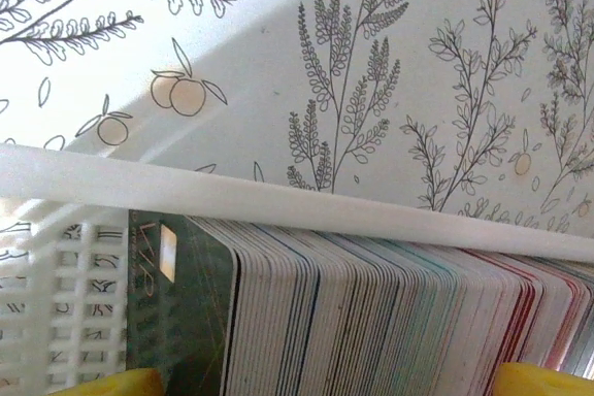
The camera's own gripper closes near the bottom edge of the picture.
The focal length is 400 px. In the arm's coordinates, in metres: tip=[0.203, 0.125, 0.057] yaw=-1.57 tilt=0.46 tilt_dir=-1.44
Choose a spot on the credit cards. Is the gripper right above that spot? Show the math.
Credit cards: at (404, 345)
Spot straight below the gripper: (329, 385)
Offset right in the image: about 0.014 m
Offset up in the image: about 0.012 m
Image right, in the arm's axes = (cos(yaw), sin(yaw)) = (cos(-1.57), sin(-1.57)) = (0.001, -1.000)
Image up, in the arm's axes = (-sin(yaw), cos(yaw)) = (1.000, 0.001)
Move = offset right * image right + offset up * image up = 0.014 * (0.001, -1.000) + 0.012 * (1.000, 0.001) = (0.012, -0.014) m
New position = tip + move = (0.203, 0.125) + (0.012, -0.014) = (0.215, 0.111) m
Distance to move = sqrt(0.012^2 + (-0.014)^2) = 0.018 m
Lined up (within 0.02 m)? 0.018 < 0.02, so yes
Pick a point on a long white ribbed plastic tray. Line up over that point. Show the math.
Long white ribbed plastic tray: at (300, 195)
Spot straight below the gripper: (329, 385)
Offset right in the image: about -0.003 m
Offset up in the image: about 0.044 m
Image right, in the arm's axes = (cos(yaw), sin(yaw)) = (cos(-1.57), sin(-1.57)) = (0.001, -1.000)
Image up, in the arm's axes = (-sin(yaw), cos(yaw)) = (1.000, 0.001)
Move = offset right * image right + offset up * image up = -0.003 * (0.001, -1.000) + 0.044 * (1.000, 0.001) = (0.044, 0.003) m
New position = tip + move = (0.203, 0.125) + (0.044, 0.003) = (0.247, 0.128) m
Distance to move = sqrt(0.044^2 + 0.003^2) = 0.044 m
Lined up before the move (within 0.02 m)? 0.044 >= 0.02, so no
